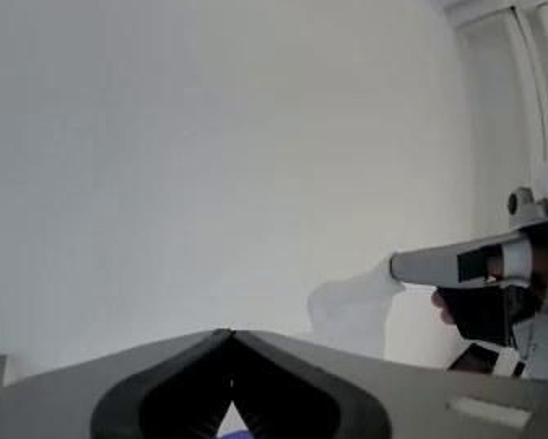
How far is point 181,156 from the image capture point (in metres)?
0.418

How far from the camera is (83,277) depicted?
13.62 inches

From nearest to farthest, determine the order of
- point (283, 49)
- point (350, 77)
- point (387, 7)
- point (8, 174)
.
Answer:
point (8, 174) → point (283, 49) → point (350, 77) → point (387, 7)

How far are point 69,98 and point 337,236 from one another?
653 mm

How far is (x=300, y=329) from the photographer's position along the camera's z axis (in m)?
0.594

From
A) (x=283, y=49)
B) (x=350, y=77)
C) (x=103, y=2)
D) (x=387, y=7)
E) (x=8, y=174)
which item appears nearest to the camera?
(x=8, y=174)

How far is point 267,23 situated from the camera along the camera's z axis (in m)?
0.480

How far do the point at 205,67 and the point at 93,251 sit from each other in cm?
41.2

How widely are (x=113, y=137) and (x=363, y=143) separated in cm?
60.2

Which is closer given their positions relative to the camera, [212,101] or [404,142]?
[212,101]

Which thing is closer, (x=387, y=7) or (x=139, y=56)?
(x=139, y=56)

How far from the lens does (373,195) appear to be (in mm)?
681

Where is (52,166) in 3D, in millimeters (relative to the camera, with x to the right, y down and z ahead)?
(-367, -90, 303)

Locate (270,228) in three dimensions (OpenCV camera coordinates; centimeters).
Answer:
(-0.6, 1.9, 52.6)

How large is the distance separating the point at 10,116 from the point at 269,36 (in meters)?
0.555

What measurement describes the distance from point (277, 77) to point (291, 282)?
46.7 cm

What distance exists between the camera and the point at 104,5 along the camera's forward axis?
303 millimetres

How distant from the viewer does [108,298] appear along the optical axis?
371 millimetres

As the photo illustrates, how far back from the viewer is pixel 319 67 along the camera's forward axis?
55.9 cm

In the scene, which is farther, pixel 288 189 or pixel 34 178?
pixel 288 189

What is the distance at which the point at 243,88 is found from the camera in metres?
0.465

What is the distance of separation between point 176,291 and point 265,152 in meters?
0.338

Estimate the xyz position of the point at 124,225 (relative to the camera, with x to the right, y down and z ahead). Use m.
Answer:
(-0.261, 0.011, 0.377)
